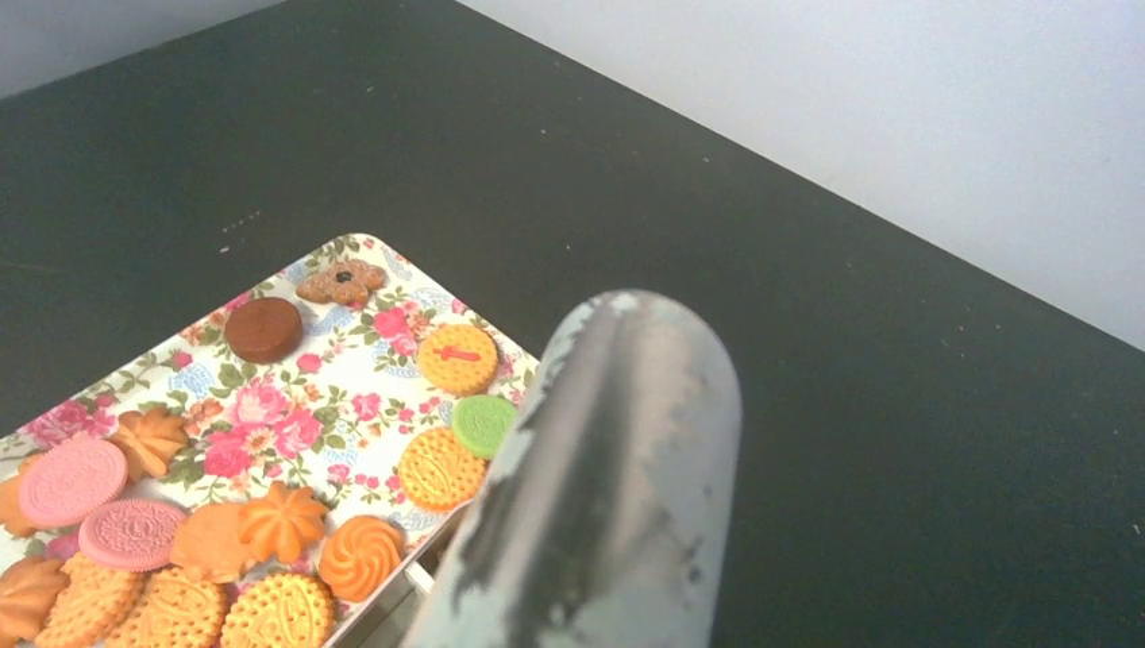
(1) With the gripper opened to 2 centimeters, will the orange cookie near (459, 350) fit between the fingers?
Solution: no
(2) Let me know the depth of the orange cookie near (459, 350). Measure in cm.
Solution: 36.9 centimeters
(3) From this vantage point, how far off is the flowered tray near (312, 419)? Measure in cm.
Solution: 34.5 centimeters
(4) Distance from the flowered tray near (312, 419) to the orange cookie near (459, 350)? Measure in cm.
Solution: 9.5 centimeters
